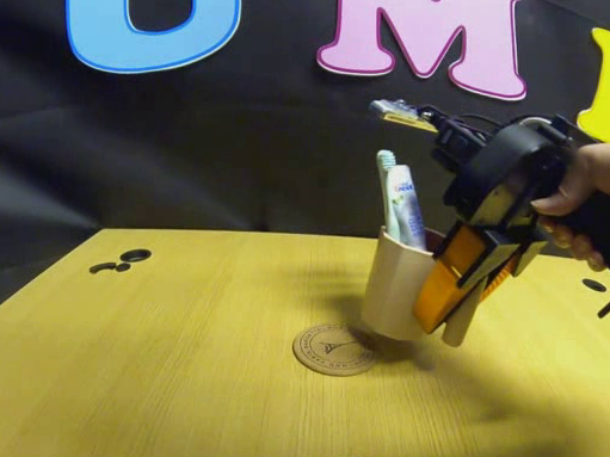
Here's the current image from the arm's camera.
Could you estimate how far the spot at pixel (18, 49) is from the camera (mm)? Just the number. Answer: 451
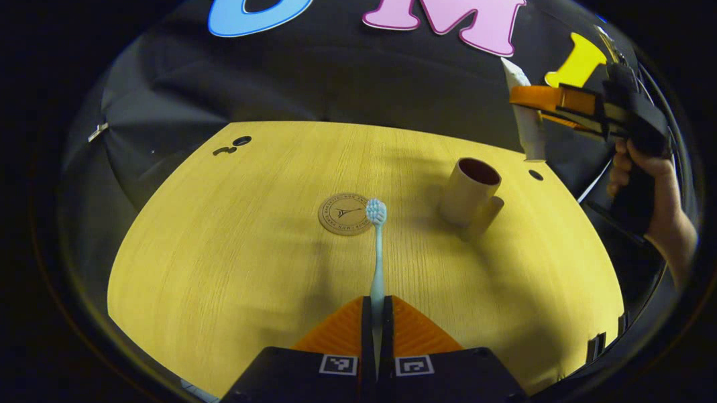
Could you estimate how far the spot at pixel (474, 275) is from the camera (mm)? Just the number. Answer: 251
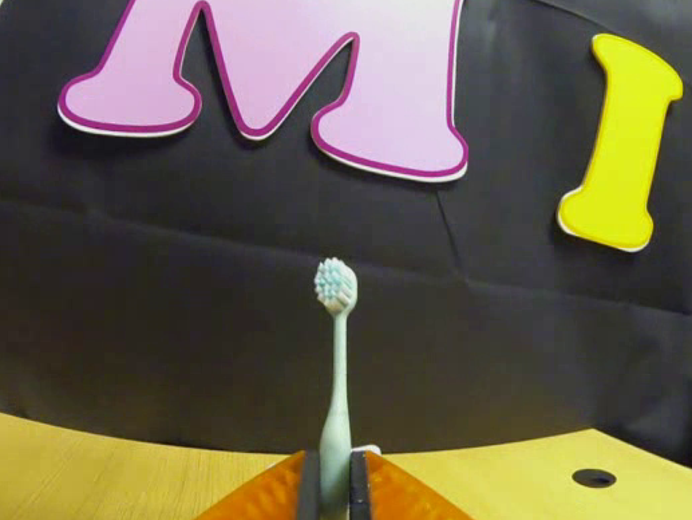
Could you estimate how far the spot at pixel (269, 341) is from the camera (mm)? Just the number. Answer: 367
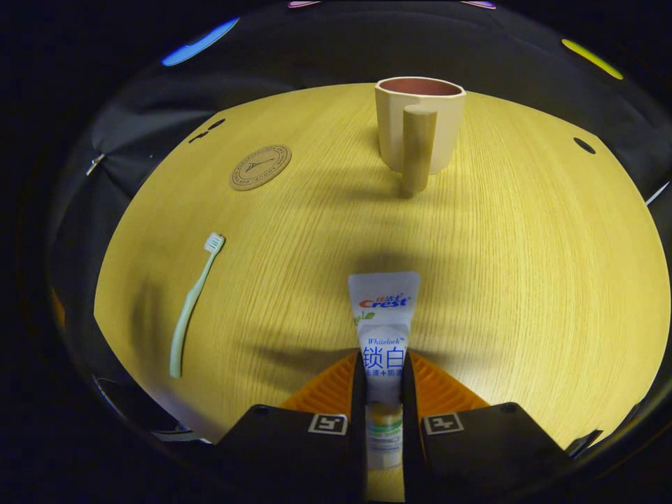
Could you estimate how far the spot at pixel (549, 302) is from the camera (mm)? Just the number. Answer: 117
